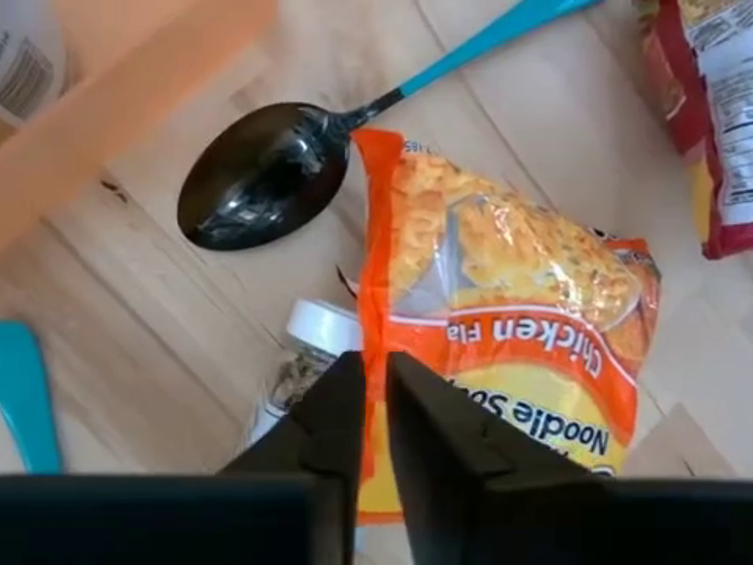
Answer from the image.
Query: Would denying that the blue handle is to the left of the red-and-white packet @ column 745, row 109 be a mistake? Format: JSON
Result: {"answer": "yes"}
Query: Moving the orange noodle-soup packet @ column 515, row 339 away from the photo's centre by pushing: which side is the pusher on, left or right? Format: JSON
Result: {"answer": "left"}
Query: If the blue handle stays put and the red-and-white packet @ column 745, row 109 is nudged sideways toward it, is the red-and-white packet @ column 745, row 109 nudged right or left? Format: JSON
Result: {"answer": "left"}
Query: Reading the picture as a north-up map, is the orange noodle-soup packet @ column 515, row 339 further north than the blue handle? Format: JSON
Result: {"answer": "no"}
